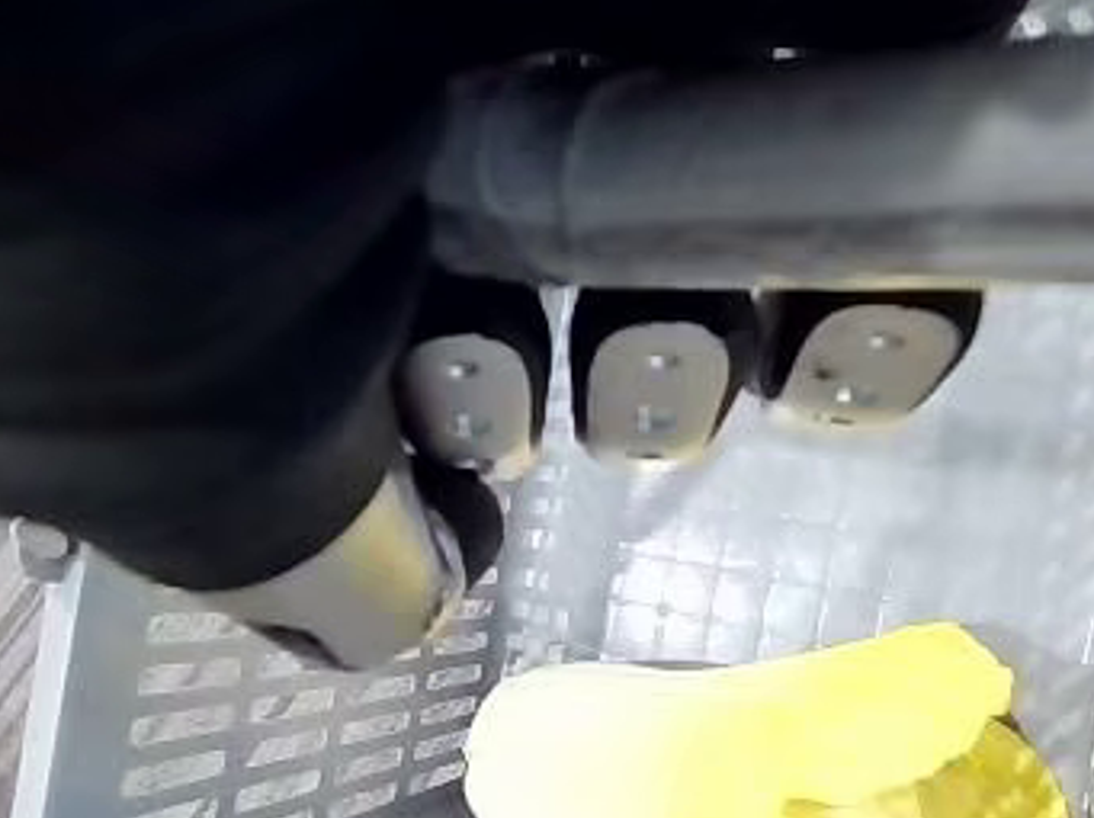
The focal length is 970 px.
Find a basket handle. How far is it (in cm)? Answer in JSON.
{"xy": [1008, 136], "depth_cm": 5.3}
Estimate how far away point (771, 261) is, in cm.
6.3
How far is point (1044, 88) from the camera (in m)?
0.052
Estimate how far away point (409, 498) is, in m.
0.092
